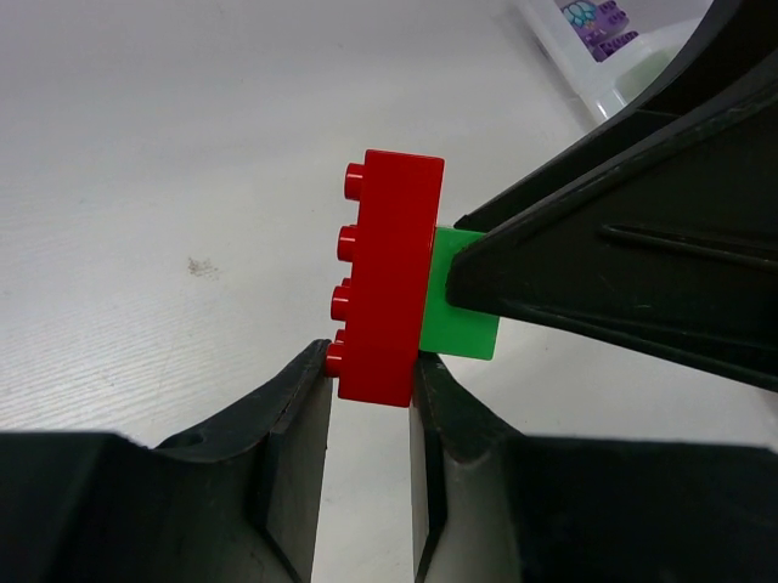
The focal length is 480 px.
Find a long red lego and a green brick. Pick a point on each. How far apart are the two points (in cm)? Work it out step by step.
Long red lego: pixel (395, 187), depth ~ 11.4 cm
Green brick: pixel (452, 330), depth ~ 11.8 cm
Difference across the image ~ 3.7 cm
Depth difference = 11.8 - 11.4 = 0.4 cm
Straight-line distance = sqrt(difference across the image**2 + depth difference**2) = sqrt(3.7**2 + 0.4**2) = 3.7 cm
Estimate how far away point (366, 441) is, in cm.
31.9
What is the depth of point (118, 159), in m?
0.331
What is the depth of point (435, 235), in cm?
11.6
